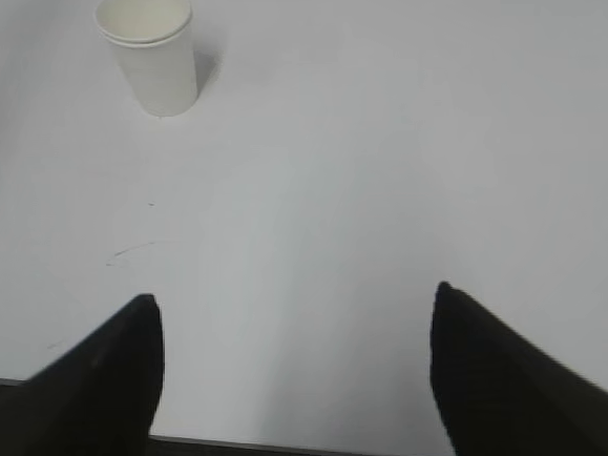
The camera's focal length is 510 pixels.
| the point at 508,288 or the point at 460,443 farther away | point at 508,288 |
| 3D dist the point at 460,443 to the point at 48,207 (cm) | 37.8 |
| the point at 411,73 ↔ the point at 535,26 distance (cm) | 14.5 |
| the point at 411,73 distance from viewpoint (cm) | 47.9 |
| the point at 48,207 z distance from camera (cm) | 39.9 |
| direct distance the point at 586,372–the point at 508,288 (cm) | 6.8 |
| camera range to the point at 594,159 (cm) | 42.3 |
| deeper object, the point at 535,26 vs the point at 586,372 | point at 535,26 |
